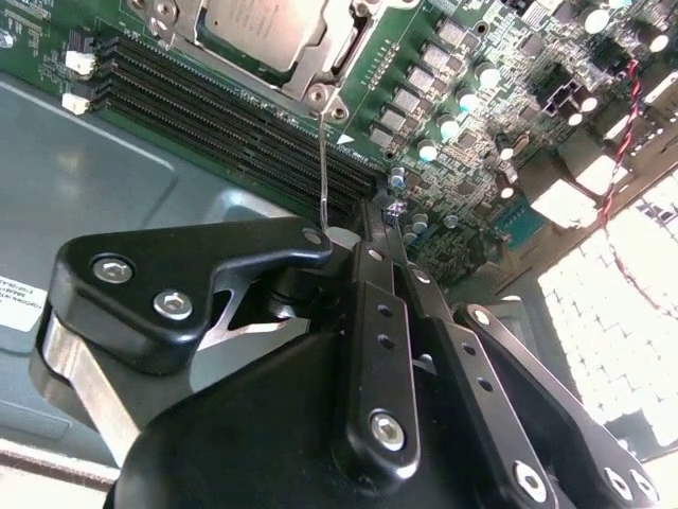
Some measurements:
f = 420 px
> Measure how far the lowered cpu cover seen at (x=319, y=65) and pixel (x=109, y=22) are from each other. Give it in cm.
9.2 cm
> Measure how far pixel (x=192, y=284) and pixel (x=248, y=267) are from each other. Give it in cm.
1.8 cm
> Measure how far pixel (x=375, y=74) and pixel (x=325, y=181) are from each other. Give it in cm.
5.7 cm
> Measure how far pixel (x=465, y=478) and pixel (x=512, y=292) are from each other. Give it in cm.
15.8 cm
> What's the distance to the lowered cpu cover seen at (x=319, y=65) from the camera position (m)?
0.173 m
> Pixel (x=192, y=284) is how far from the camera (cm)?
7.8 cm
